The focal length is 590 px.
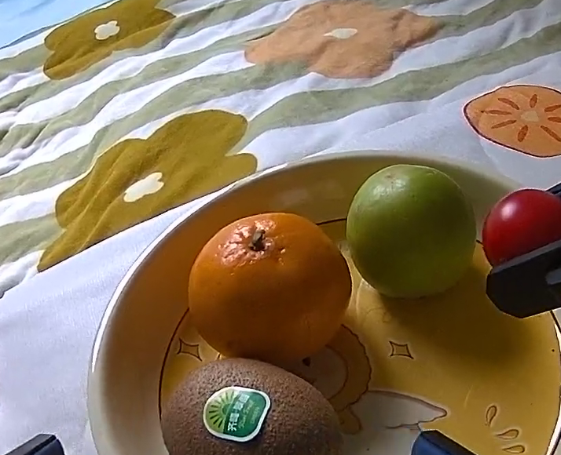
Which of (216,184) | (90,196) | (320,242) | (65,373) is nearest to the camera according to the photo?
(320,242)

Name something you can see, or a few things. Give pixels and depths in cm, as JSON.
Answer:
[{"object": "orange", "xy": [269, 284], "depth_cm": 20.1}, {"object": "kiwi", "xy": [251, 435], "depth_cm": 16.5}, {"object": "green apple", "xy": [410, 229], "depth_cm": 21.7}, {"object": "plate", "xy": [122, 361], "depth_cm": 21.6}]

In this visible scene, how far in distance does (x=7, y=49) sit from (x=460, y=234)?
3.723 ft

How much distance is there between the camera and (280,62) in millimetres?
827

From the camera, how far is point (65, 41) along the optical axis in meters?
1.06

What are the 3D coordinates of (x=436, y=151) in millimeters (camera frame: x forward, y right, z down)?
(326, 89, -44)

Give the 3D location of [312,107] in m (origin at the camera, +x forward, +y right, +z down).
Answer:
(0.713, 0.040, -0.149)

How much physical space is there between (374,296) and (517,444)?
0.09 meters

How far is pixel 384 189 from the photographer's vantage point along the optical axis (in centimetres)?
22.5

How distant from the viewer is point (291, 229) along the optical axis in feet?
0.70

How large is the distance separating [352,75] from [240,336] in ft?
2.06

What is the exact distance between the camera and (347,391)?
8.40 inches

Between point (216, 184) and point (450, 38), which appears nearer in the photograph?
point (216, 184)

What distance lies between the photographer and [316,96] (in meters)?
0.73

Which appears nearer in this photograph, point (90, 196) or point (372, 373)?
point (372, 373)

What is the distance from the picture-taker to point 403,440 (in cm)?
19.5

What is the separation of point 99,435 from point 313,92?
618 mm

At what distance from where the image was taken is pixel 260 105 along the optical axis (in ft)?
2.44
